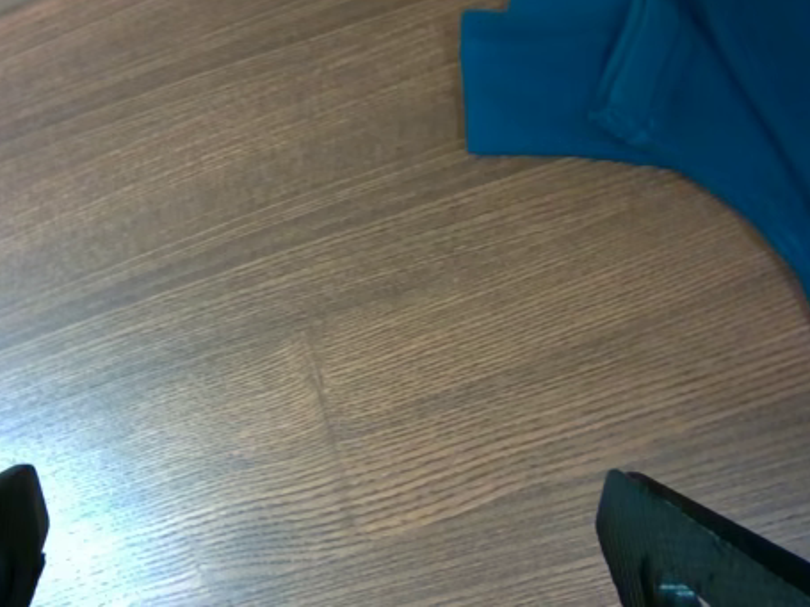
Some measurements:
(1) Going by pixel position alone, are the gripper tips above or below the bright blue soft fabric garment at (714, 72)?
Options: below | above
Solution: below
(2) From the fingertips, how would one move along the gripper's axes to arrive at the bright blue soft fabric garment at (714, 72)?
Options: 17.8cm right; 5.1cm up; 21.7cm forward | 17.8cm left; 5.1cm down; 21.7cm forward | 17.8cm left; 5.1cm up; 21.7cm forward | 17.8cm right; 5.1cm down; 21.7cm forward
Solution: 17.8cm right; 5.1cm up; 21.7cm forward
